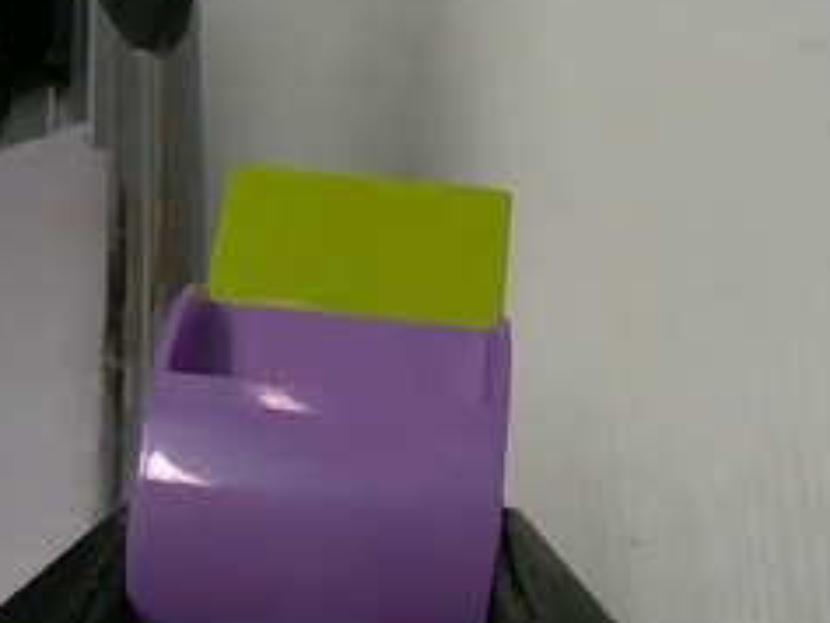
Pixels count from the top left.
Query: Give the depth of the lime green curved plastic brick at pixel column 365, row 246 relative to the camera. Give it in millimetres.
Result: 148
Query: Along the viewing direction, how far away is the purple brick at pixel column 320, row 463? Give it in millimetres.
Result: 120
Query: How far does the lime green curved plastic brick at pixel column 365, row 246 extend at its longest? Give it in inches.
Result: 1.2
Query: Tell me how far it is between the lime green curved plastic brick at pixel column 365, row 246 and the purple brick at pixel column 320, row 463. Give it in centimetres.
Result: 3.6
